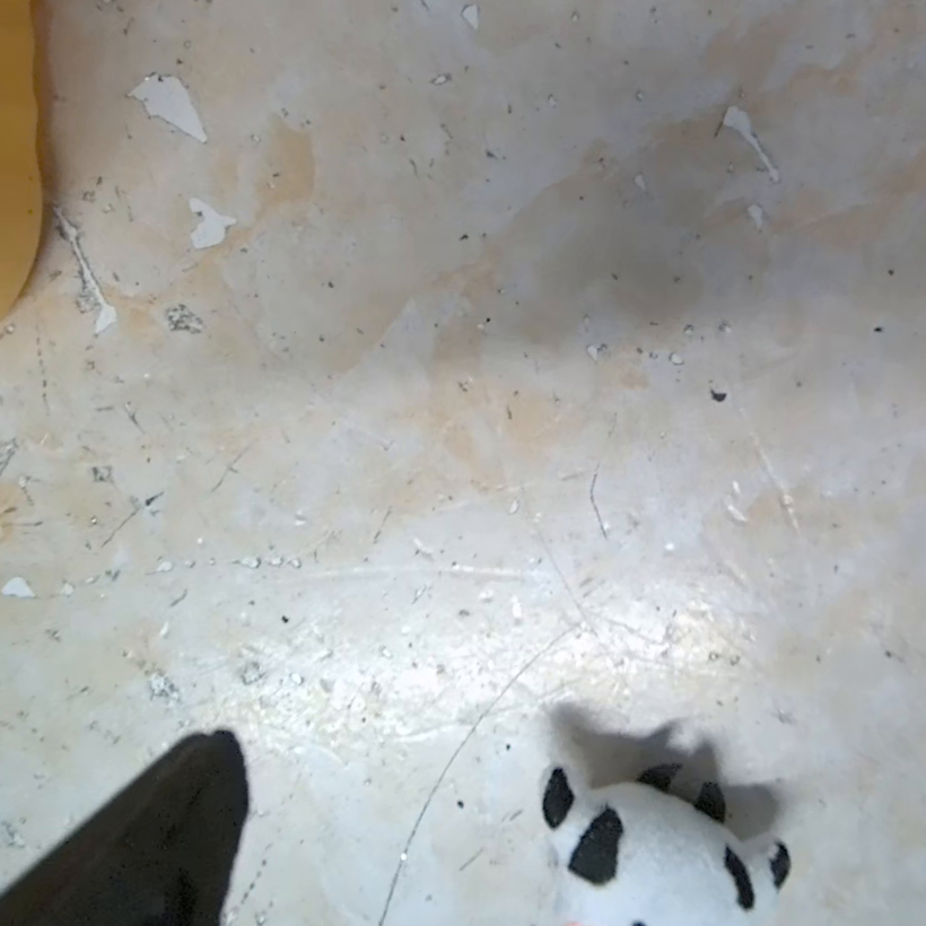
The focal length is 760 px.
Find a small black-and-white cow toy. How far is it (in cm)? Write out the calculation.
Location: (667, 890)
Edges: (560, 882), (787, 876)
Span in pixels = √((787 - 560)² + (882 - 876)²) = 227 px
Actual span ≈ 5.6 cm
Depth = focal length × actual span / span in pixels = 760 × 5.6 / 227 = 18.7 cm
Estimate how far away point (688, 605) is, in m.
0.20
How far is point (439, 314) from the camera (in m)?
0.19
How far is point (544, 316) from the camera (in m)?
0.19
